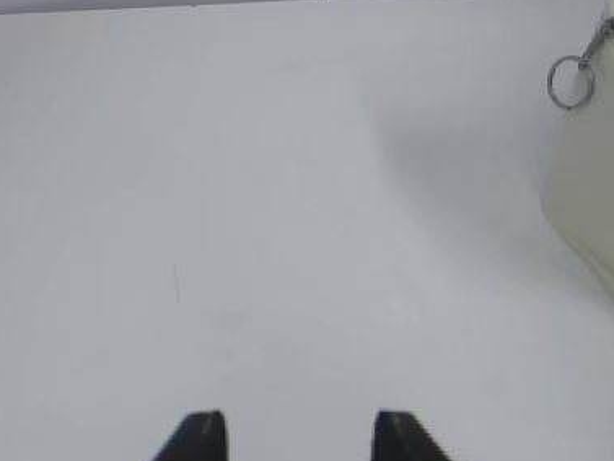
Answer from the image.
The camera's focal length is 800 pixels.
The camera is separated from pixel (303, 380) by 42.4 centimeters.
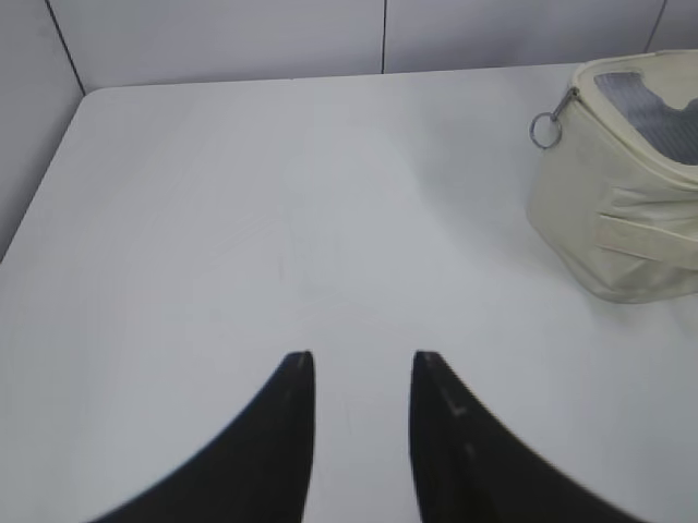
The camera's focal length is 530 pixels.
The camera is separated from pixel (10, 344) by 41.6 centimeters.
